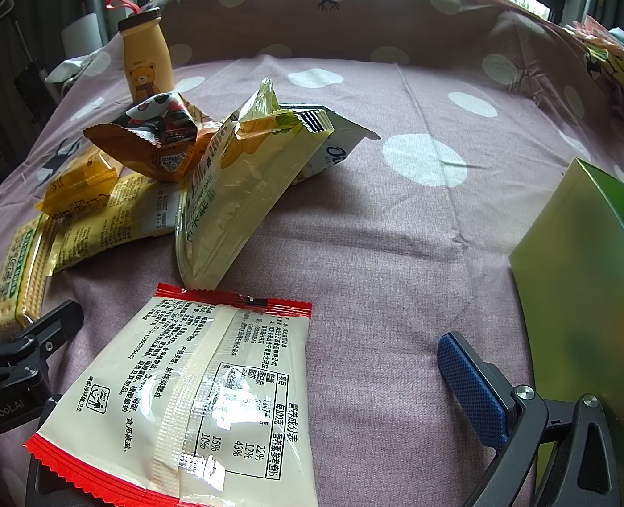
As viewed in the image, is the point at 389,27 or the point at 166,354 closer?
the point at 166,354

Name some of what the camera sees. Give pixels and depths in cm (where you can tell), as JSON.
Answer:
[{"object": "red-edged snack packet", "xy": [192, 400], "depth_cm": 6.3}, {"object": "green box", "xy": [594, 328]}]

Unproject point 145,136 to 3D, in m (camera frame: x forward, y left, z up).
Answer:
(0.117, 0.088, 0.061)

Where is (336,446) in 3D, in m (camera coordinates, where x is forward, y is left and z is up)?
(0.080, -0.008, -0.068)

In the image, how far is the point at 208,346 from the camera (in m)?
0.086

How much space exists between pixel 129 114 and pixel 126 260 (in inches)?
3.34

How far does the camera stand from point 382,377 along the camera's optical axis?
9.6cm

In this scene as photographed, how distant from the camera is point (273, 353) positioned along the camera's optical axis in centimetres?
8.9

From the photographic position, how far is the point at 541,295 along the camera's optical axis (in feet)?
0.300

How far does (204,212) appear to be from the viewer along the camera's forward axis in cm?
10.6

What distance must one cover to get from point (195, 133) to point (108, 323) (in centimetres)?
10.3

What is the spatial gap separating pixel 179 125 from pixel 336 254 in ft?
0.339

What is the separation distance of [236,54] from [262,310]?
1.619ft

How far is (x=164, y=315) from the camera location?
0.323 ft

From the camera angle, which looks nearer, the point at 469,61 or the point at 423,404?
the point at 423,404

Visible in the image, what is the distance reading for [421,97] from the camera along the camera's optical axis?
0.258 m

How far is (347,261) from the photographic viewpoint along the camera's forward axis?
129 mm

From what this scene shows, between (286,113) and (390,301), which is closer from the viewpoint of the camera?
(286,113)
